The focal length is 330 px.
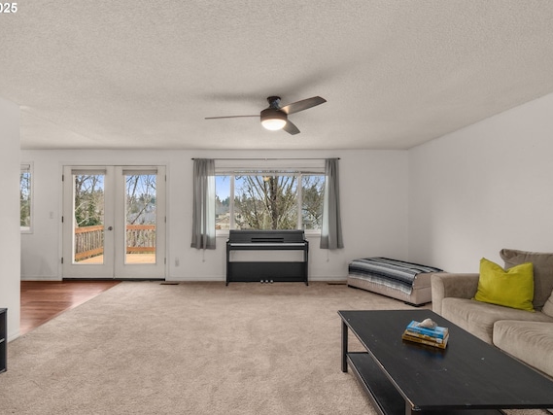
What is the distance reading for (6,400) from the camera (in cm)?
216

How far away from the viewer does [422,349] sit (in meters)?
1.90

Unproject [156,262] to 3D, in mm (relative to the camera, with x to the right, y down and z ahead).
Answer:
(-2118, 984, 5863)

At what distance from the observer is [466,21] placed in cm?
180

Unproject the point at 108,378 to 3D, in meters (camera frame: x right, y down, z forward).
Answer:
(-1.23, 1.26, 2.43)

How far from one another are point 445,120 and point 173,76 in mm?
3052

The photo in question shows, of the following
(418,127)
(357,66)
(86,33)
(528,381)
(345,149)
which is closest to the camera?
(528,381)

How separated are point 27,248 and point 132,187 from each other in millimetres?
2103

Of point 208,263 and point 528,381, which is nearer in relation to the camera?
point 528,381

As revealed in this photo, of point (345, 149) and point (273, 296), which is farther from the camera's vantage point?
point (345, 149)

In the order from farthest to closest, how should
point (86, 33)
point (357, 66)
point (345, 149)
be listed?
point (345, 149)
point (357, 66)
point (86, 33)

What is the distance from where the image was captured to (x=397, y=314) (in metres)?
2.53

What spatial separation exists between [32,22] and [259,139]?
128 inches

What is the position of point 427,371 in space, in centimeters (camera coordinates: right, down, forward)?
(76, 82, 162)

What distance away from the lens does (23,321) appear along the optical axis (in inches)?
147

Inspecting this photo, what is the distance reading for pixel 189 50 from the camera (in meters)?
2.14

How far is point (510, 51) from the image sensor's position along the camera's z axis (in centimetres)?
212

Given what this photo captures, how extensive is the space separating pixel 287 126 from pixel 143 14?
5.27 feet

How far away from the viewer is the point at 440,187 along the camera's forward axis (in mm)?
4727

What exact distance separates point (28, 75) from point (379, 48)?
8.59 ft

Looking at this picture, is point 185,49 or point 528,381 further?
point 185,49

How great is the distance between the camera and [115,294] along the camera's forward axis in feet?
15.9

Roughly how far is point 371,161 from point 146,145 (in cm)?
387
